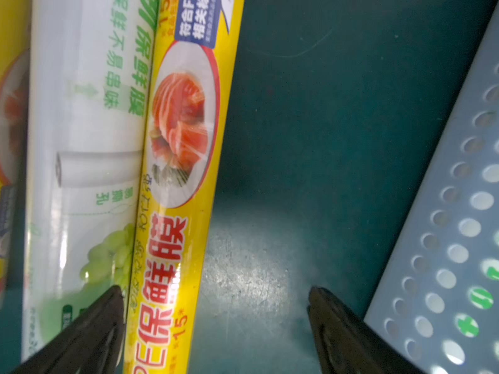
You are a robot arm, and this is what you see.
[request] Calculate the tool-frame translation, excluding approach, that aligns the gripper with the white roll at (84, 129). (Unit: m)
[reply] left by 0.053, then up by 0.068
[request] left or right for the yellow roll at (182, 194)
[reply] left
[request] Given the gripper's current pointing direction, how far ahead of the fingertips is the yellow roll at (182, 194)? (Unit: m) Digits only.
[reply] 0.020
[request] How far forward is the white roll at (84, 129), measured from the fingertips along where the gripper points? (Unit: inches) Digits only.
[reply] 0.8
